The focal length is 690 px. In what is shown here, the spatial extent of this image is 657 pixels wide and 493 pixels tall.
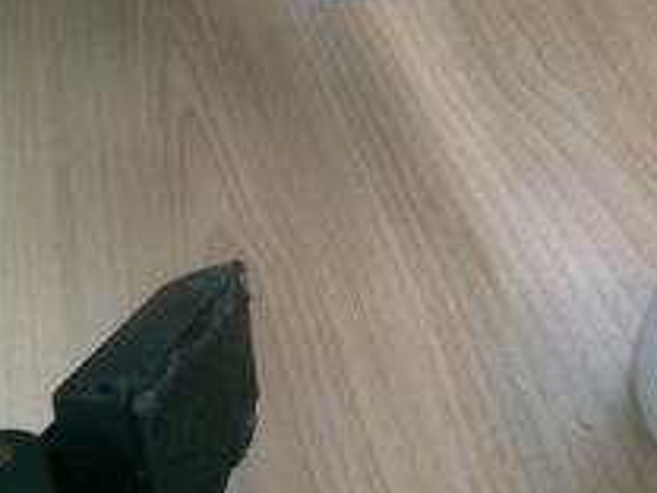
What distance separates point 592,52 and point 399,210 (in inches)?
3.67

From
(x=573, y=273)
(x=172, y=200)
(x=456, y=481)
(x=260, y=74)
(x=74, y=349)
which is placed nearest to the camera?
(x=456, y=481)

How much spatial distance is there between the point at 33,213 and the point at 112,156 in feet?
0.11

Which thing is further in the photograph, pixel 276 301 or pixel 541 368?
pixel 276 301

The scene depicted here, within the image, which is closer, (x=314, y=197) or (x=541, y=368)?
(x=541, y=368)

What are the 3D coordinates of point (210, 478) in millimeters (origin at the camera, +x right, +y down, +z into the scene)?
(-13, 27, 81)

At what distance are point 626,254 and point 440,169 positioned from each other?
66 millimetres

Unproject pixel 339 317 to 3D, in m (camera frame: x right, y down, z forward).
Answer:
(0.004, 0.021, 0.205)

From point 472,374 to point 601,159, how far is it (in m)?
0.08

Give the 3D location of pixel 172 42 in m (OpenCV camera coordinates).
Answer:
(-0.061, -0.082, 0.291)

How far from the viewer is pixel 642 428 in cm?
16.5

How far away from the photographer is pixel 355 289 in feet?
0.69

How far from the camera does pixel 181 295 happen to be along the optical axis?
3.57 inches

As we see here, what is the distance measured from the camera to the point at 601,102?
0.22m

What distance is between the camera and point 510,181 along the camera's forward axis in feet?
0.71

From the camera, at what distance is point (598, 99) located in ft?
0.74

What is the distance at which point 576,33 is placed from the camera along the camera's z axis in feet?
0.80

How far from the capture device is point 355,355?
0.20 meters

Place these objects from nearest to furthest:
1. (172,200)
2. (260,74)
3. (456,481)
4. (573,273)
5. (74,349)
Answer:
(456,481), (573,273), (74,349), (172,200), (260,74)

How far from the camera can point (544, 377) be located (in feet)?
0.59

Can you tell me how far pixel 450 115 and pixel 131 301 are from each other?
4.77 inches

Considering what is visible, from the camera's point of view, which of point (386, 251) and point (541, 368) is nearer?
point (541, 368)

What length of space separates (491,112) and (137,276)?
12.9 cm
